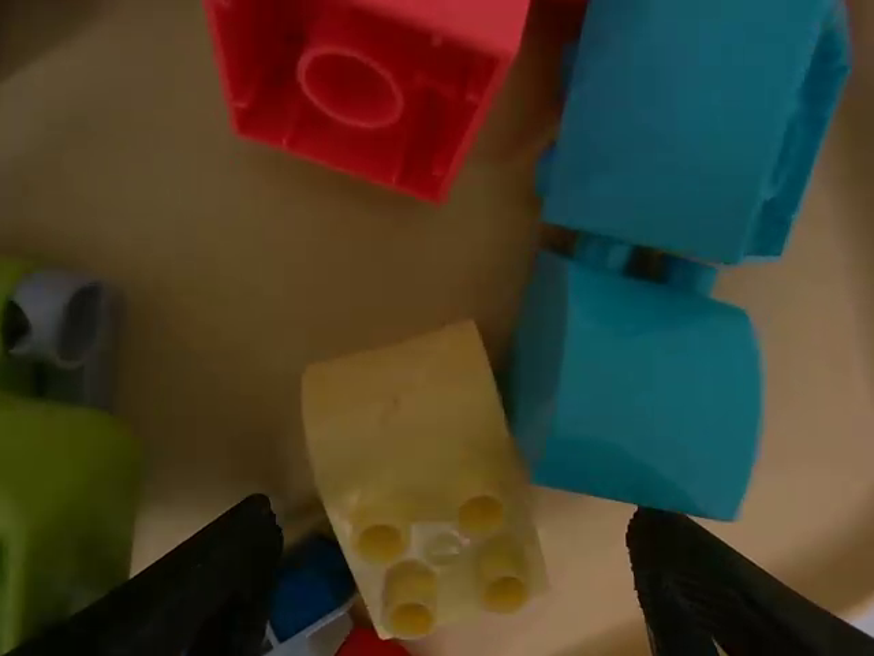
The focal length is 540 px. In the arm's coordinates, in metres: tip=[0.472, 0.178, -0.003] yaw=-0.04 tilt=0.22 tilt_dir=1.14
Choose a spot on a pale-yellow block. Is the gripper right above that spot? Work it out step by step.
Pale-yellow block: pixel (425, 472)
Where the gripper would land: (451, 526)
Gap right in the picture ≈ -0.005 m
Gap up in the picture ≈ 0.014 m
Picture right, in the arm's axes = (cos(yaw), sin(yaw)) = (cos(-0.04), sin(-0.04)) = (0.999, -0.040)
Picture up, in the arm's axes = (-sin(yaw), cos(yaw)) = (0.040, 0.999)
Move = gap right × picture right + gap up × picture up = -0.005 × (0.999, -0.040) + 0.014 × (0.040, 0.999) = (-0.004, 0.014) m
Goal = tip + move = (0.472, 0.178) + (-0.004, 0.014) = (0.468, 0.192) m
Length of the move = √((-0.004)² + 0.014²) = 0.015 m
Lined up (within 0.02 m)? 0.015 < 0.02, so yes
